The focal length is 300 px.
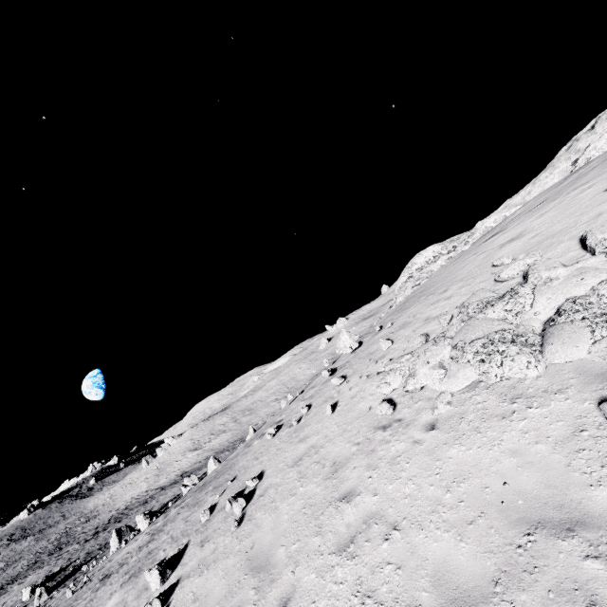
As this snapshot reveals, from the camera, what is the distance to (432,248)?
73.1 ft

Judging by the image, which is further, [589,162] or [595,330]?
[589,162]

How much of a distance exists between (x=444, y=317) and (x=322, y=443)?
18.7 feet

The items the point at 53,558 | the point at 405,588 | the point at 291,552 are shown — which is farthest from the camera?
the point at 53,558

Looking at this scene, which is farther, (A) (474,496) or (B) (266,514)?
(B) (266,514)

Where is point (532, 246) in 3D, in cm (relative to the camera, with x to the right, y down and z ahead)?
(798, -200, 1058)

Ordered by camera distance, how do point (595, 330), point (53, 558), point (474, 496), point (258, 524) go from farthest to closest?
point (53, 558) → point (258, 524) → point (595, 330) → point (474, 496)

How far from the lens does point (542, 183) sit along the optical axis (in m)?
17.5

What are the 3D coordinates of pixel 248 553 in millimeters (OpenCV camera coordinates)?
(-1304, 5976, 7258)

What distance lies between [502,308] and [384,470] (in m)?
5.06

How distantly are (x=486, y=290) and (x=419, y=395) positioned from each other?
428 cm

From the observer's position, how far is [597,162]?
13570 millimetres

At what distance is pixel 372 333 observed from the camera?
16.1 metres

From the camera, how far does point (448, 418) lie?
6465mm

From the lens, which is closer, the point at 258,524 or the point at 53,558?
the point at 258,524

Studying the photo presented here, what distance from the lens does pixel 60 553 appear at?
47.2 m

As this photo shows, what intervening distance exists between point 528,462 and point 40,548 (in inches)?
3468

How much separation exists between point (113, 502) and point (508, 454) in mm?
85693

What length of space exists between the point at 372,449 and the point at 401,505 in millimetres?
1934

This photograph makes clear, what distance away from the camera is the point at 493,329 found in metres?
7.43

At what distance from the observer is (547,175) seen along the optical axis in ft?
57.6

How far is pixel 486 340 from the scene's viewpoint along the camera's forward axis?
7.16 m

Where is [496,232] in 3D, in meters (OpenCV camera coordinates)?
(9.85, -3.61, 15.49)
